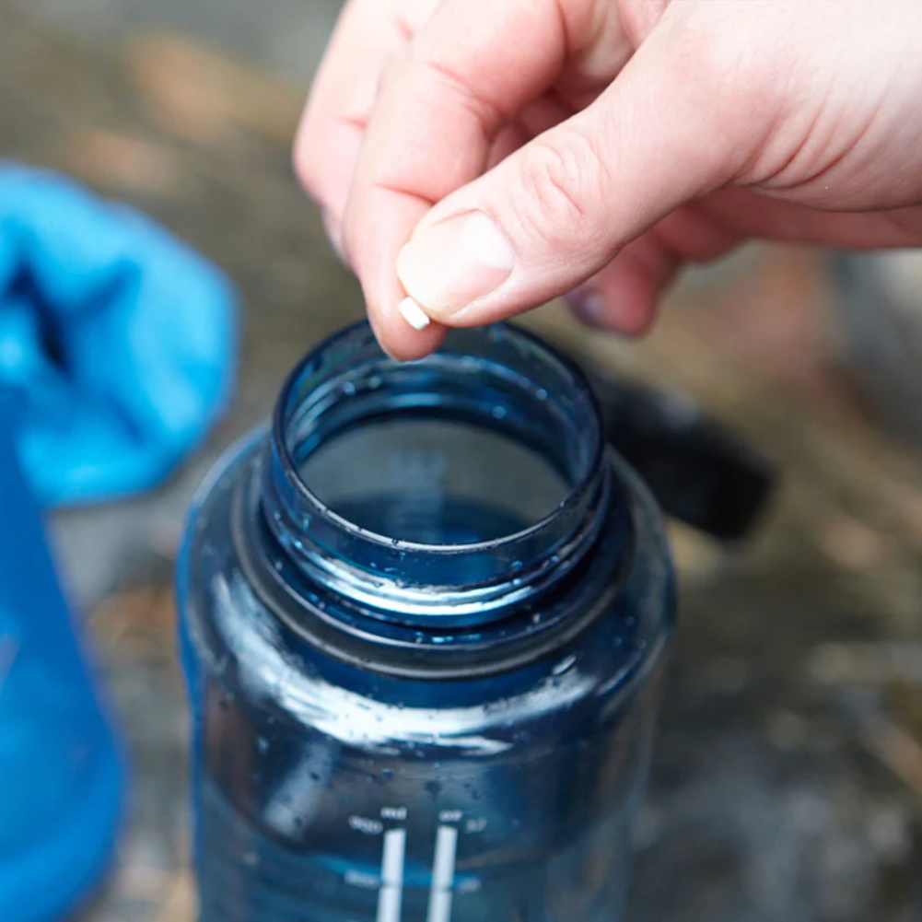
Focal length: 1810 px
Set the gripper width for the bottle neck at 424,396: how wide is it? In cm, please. Looks like 6.4 centimeters.
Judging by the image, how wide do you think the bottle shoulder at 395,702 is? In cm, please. 8.1 centimeters wide.
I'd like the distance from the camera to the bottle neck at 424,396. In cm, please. Looks like 35.8 centimeters.
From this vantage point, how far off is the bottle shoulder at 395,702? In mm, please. Estimated at 312 millimeters.
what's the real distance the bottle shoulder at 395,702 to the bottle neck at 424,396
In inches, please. The distance is about 2.8 inches.
